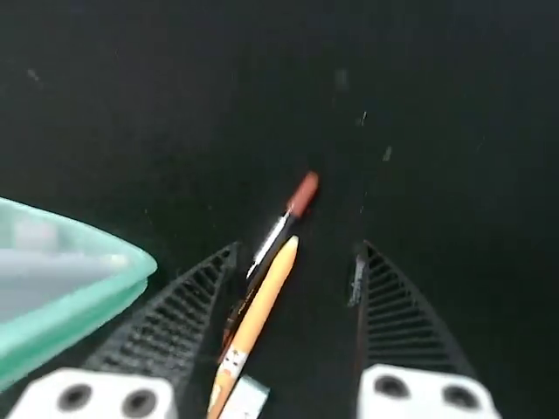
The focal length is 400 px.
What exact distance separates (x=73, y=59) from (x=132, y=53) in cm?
4.6

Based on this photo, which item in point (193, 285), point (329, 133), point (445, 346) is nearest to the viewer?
point (445, 346)

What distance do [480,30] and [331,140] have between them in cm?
13.5

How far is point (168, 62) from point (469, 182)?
22.6 cm

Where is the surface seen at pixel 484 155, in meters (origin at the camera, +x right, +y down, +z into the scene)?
(0.131, -0.030, 0.250)

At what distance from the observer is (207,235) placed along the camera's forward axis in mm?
250

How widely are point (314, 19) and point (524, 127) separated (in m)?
0.163

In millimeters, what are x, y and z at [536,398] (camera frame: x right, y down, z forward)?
(136, 101, 204)

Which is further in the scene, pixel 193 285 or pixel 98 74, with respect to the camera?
pixel 98 74

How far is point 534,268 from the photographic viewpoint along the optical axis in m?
0.225

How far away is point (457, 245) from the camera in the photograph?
23.3cm

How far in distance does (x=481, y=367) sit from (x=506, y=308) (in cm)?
3.5

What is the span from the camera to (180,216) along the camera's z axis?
0.256m

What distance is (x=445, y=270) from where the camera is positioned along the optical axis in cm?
22.9

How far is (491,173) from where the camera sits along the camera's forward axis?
24.5 centimetres

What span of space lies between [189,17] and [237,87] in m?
0.077

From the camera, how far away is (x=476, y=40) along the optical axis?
0.912 feet

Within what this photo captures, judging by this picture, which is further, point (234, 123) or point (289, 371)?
point (234, 123)

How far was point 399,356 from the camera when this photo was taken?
0.086m

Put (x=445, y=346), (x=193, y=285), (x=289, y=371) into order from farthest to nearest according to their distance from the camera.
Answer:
(x=289, y=371) > (x=193, y=285) > (x=445, y=346)

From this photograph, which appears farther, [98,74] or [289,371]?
[98,74]

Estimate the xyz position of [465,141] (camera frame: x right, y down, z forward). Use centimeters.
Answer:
(12.1, -4.0, 25.4)

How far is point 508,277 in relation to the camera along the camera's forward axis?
225 millimetres
